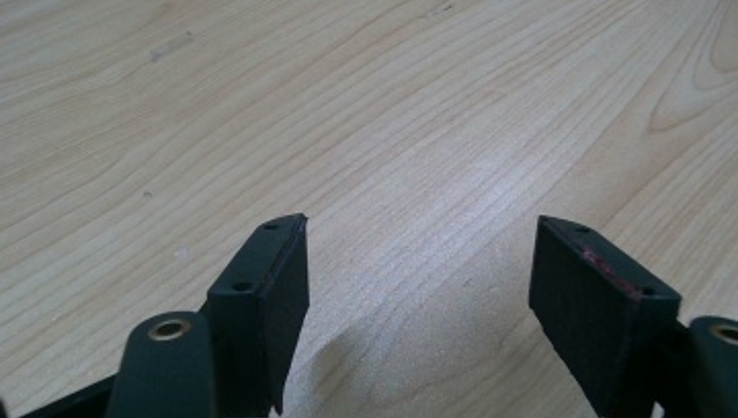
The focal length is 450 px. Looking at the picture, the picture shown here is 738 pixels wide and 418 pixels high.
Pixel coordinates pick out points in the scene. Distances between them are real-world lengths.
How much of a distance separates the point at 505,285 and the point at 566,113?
0.247 ft

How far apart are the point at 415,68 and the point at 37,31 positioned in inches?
7.75

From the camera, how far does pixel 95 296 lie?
13.2cm

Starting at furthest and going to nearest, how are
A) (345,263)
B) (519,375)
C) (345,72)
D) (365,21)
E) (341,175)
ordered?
1. (365,21)
2. (345,72)
3. (341,175)
4. (345,263)
5. (519,375)

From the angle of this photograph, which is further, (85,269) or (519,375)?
(85,269)

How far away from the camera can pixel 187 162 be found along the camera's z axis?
0.535 ft

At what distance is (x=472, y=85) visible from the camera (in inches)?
6.86

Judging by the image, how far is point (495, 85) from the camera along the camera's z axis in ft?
0.567

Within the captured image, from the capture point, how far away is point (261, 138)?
167 millimetres

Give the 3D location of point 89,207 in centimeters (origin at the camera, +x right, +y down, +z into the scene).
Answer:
(-9.6, 0.0, 15.4)

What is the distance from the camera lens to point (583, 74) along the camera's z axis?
6.76 inches

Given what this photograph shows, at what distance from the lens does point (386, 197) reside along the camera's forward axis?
0.144 m

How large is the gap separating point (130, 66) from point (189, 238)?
110mm

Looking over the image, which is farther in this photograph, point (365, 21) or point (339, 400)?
point (365, 21)

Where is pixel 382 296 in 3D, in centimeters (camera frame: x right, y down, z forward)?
(0.4, 2.4, 12.3)

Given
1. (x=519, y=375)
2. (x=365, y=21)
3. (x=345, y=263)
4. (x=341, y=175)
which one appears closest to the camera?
(x=519, y=375)

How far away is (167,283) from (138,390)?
0.274ft

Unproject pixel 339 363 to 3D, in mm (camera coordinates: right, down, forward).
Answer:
(-8, 40, 112)

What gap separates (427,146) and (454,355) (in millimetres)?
74

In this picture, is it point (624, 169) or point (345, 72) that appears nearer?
point (624, 169)

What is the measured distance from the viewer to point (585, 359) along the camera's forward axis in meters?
0.076

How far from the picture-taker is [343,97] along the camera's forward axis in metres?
0.177

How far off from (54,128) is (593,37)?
225mm
